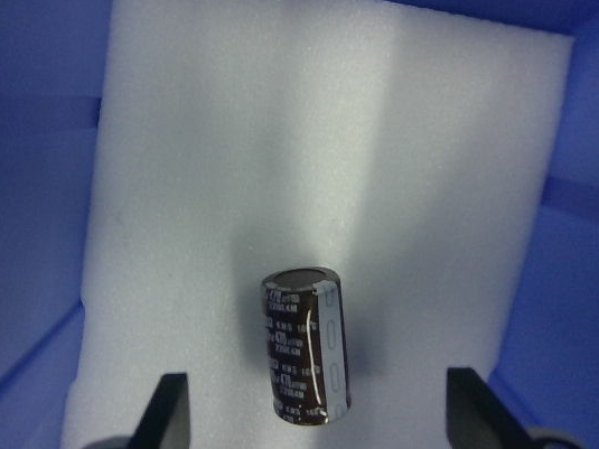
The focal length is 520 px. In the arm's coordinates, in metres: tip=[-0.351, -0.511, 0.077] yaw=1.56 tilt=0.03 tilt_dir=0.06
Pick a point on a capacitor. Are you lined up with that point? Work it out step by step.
Capacitor: at (300, 298)
Going straight down, the gripper lands at: (308, 339)
Offset right in the picture ≈ -0.002 m
Offset up in the picture ≈ 0.016 m
Picture right, in the arm's axes = (cos(yaw), sin(yaw)) = (cos(1.56), sin(1.56)) = (0.011, 1.000)
Picture up, in the arm's axes = (-sin(yaw), cos(yaw)) = (-1.000, 0.011)
Move = offset right · picture right + offset up · picture up = -0.002 · (0.011, 1.000) + 0.016 · (-1.000, 0.011) = (-0.016, -0.002) m
New position = tip + move = (-0.351, -0.511) + (-0.016, -0.002) = (-0.367, -0.513) m
Length of the move = √((-0.016)² + (-0.002)²) = 0.016 m
Lined up (within 0.02 m)? 0.016 < 0.02, so yes
